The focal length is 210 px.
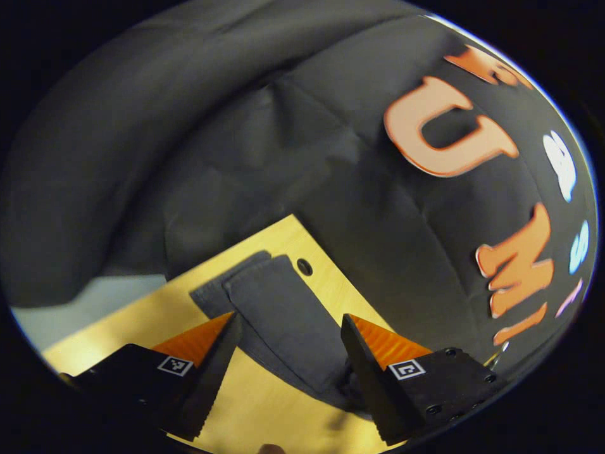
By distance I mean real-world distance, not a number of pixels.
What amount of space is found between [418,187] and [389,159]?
120 millimetres

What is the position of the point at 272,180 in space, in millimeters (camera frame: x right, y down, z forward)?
(-99, -177, 651)

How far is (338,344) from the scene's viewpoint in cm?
39.8

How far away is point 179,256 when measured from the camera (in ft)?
2.327

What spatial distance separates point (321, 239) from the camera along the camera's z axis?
68.1 centimetres

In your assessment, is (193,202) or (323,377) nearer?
(323,377)

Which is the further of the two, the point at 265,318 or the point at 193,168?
the point at 193,168

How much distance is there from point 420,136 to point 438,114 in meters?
0.112

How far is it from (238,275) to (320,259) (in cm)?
32.5

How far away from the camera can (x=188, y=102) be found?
32.2 cm

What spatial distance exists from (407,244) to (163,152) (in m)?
0.755

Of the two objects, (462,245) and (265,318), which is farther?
(462,245)

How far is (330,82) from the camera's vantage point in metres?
0.424

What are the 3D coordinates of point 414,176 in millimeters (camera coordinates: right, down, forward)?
(316, -159, 490)

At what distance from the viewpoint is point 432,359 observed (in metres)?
0.062

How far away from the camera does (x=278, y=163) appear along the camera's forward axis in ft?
2.028

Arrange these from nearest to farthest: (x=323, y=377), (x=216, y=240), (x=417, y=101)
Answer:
1. (x=323, y=377)
2. (x=417, y=101)
3. (x=216, y=240)

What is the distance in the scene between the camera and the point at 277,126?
1.758 feet

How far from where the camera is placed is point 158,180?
49.0cm

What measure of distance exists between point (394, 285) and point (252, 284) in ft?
1.603

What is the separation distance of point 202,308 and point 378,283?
56.6 centimetres

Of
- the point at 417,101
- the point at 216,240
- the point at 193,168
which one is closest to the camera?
the point at 417,101

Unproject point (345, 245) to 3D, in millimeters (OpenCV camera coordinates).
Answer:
(141, 68, 654)
